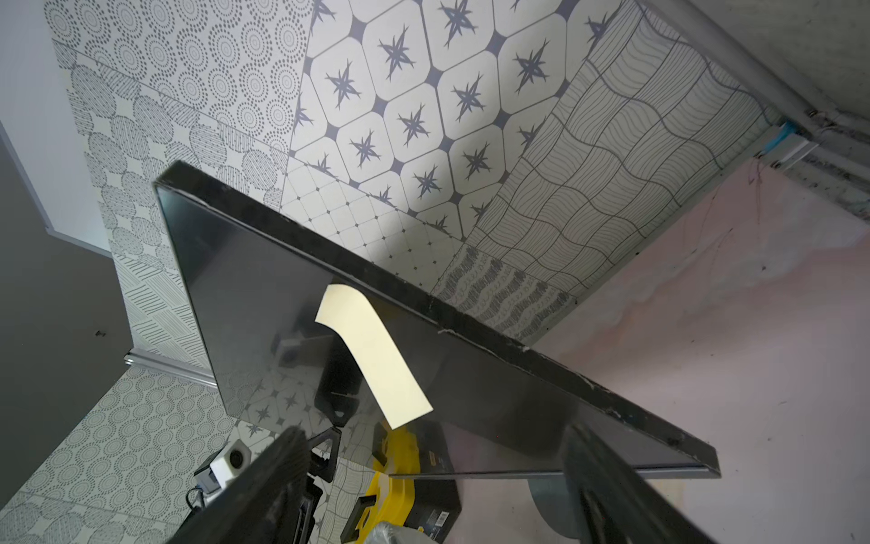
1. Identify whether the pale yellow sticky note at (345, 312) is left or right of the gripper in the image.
Left.
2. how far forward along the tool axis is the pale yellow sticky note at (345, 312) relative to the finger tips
About 2.8 inches.
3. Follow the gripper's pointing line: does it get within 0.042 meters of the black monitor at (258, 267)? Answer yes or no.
No.
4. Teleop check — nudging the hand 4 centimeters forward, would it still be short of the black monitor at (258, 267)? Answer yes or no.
Yes.
